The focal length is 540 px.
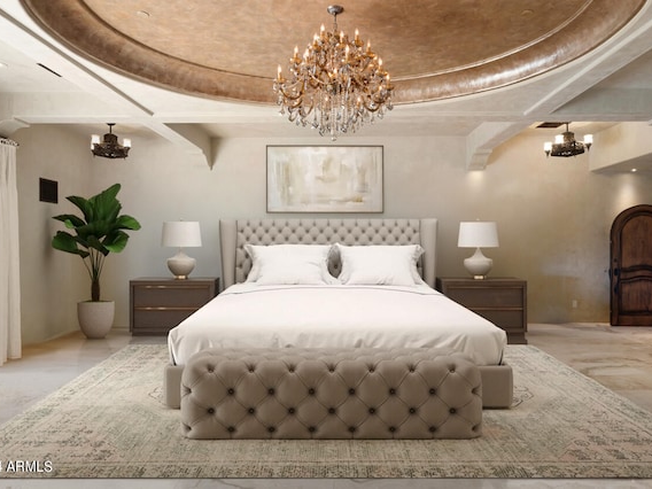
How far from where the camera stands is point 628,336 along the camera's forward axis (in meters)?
6.03

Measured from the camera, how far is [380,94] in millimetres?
3400

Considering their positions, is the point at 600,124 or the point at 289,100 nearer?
the point at 289,100

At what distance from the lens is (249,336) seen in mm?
3399

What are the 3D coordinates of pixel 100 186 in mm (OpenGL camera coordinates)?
(-2815, 724, -6747)

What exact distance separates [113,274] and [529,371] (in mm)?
4964

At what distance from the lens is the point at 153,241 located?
672 cm

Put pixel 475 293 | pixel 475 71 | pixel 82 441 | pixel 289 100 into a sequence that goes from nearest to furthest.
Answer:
1. pixel 82 441
2. pixel 289 100
3. pixel 475 71
4. pixel 475 293

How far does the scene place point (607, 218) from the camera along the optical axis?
22.7ft

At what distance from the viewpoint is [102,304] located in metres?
5.96

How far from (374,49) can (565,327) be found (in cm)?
449

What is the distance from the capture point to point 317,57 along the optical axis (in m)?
3.20

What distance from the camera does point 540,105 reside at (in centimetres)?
447

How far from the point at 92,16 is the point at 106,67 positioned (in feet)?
1.53

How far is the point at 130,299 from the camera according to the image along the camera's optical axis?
5847 mm

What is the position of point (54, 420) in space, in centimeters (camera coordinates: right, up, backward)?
(-161, -104, -321)

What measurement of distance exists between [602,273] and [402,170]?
2963 mm

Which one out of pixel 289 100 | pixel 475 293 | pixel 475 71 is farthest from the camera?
pixel 475 293

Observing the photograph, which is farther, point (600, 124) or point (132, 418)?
point (600, 124)

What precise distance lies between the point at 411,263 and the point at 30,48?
392cm

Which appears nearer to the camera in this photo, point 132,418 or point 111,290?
point 132,418

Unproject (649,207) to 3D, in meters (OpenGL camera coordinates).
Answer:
(4.16, 0.48, -6.82)

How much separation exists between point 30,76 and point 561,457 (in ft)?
15.0
